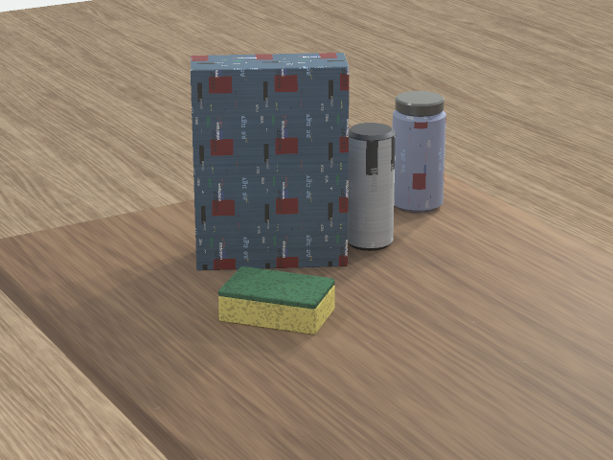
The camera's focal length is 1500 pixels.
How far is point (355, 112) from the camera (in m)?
4.859
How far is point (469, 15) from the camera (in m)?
6.061
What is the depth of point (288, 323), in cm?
146.7
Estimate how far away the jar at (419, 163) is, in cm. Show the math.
True size ≈ 14.2 cm
Edge pixels: (419, 91), (419, 213)
Size in the image = 213 - 91 = 122 px
Distance = focal length * true size / size in the image = 1500 * 14.2 / 122 = 174.6 cm
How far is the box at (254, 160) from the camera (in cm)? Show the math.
True size ≈ 16.1 cm
Edge pixels: (194, 162), (348, 159)
Size in the image = sqrt((348 - 194)^2 + (162 - 159)^2) = 154 px
Distance = focal length * true size / size in the image = 1500 * 16.1 / 154 = 156.8 cm
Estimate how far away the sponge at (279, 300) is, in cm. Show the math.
True size ≈ 11.7 cm
Edge pixels: (218, 292), (333, 307)
Size in the image = sqrt((333 - 218)^2 + (307 - 292)^2) = 116 px
Distance = focal length * true size / size in the image = 1500 * 11.7 / 116 = 151.3 cm
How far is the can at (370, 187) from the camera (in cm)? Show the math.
True size ≈ 14.0 cm
Edge pixels: (370, 250), (372, 123)
Size in the image = sqrt((372 - 370)^2 + (250 - 123)^2) = 127 px
Distance = focal length * true size / size in the image = 1500 * 14.0 / 127 = 165.4 cm
